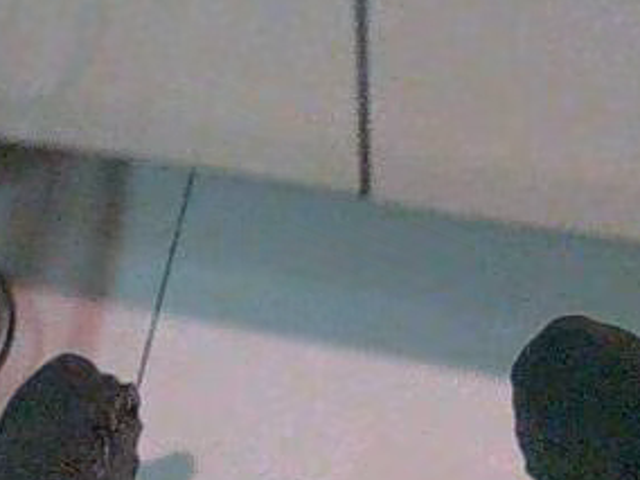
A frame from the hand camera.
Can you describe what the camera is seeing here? The view is a blurry look at pale, tile-like surfaces with thin dark seams, crossed by a slanting blue-grey band. Two dark, rounded shapes, likely the gripper's fingers, poke in at the bottom left and bottom right. A dark, slightly reddish smudge shows on the left, and there's nothing clearly held between the fingers.
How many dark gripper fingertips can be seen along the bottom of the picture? There are two.
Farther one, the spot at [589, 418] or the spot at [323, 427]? The spot at [323, 427]
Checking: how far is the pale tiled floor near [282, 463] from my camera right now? 647 millimetres
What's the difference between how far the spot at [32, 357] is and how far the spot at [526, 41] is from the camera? 288 millimetres
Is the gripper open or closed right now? The gripper is open, with its two dark fingers wide apart.
